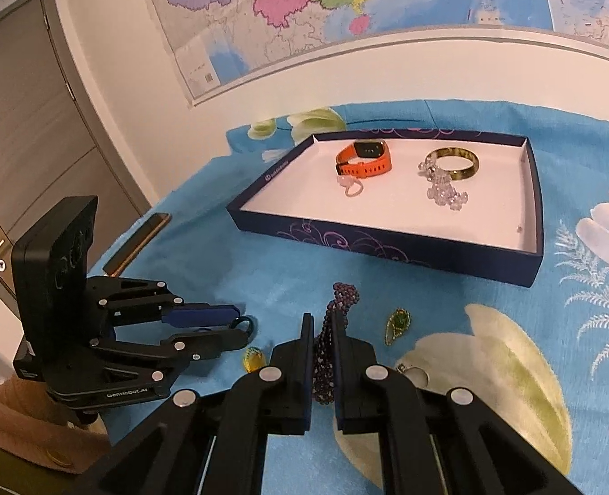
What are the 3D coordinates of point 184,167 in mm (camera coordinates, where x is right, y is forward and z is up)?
(-434, 895, 288)

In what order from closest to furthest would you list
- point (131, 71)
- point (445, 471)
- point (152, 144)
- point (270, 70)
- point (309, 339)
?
point (445, 471)
point (309, 339)
point (270, 70)
point (131, 71)
point (152, 144)

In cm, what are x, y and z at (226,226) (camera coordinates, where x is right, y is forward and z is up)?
(-9.7, 33.2, 2.7)

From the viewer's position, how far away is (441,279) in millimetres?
171

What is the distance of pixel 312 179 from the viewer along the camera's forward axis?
1.109ft

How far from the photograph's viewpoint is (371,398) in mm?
70

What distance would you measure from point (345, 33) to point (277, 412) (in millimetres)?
454

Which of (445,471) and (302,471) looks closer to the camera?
(445,471)

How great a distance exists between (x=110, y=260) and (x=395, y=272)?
454 mm

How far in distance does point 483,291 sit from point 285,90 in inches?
18.68

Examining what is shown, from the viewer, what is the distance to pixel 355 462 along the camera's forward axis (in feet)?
0.353

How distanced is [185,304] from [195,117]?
2.151ft

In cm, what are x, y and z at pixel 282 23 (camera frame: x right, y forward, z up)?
(-4.4, 35.3, 38.3)

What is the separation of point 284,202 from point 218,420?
273 millimetres

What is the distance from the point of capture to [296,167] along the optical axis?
1.198ft

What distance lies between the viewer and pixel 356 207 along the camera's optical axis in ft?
0.868

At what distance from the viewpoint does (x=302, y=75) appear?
418 millimetres

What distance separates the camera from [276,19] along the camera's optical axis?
1.154 ft

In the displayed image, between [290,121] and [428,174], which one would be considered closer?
[428,174]

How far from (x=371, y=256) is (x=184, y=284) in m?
0.195

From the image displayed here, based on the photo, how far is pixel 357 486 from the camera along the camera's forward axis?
0.318ft

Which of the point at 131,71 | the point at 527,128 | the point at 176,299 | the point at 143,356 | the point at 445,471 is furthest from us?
the point at 131,71

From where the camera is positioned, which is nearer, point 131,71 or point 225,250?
point 225,250
